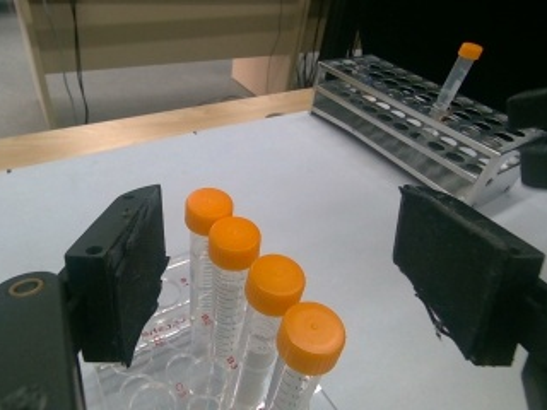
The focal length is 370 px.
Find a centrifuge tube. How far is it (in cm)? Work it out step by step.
Location: (311, 332)
Edge pixels: (279, 353), (334, 363)
Apparent span = √((334 − 279)² + (363 − 353)²) = 56 px
Physical span ≈ 1.7 cm
Depth = focal length × physical span / apparent span = 370 × 1.7 / 56 = 11.2 cm
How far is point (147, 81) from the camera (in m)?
2.217
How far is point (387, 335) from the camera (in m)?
0.259
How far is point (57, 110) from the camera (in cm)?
151.0
